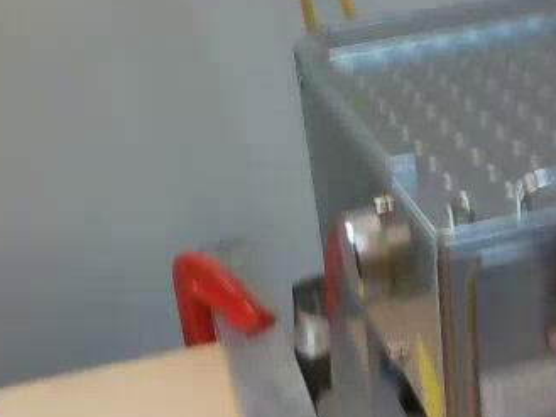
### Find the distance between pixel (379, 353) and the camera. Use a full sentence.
The depth of pixel (379, 353) is 517 millimetres.

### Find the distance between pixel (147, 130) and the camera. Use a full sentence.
The depth of pixel (147, 130) is 964 millimetres.

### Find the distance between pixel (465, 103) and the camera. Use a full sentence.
The depth of pixel (465, 103) is 454 millimetres.

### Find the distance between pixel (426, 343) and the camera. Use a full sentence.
The depth of pixel (426, 343) is 390 millimetres.

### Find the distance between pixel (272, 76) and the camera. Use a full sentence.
The depth of pixel (272, 76) is 980 millimetres.

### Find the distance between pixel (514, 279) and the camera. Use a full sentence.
The depth of pixel (514, 279) is 359 millimetres.

